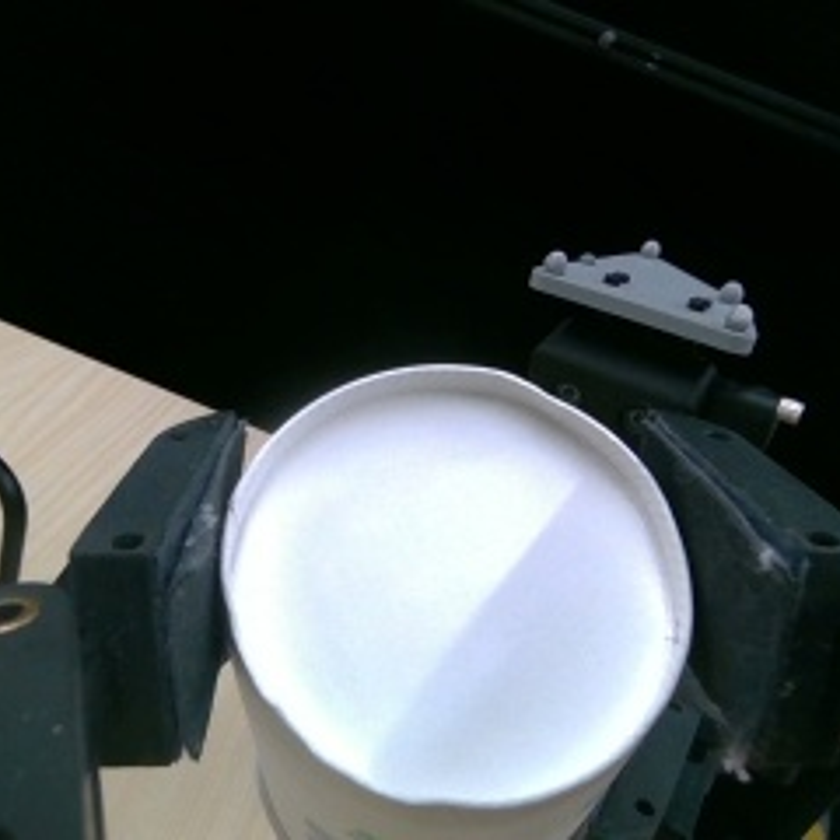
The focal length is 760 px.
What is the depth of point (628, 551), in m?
0.08
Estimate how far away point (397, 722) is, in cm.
7.4
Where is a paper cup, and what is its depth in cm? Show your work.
Pixel: (456, 593)
Edges: (229, 602), (687, 602)
Apparent size = 687 - 229 = 458 px
True size ~ 4.8 cm
Distance = focal length * true size / apparent size = 760 * 4.8 / 458 = 8.0 cm
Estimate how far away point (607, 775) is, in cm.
7.3
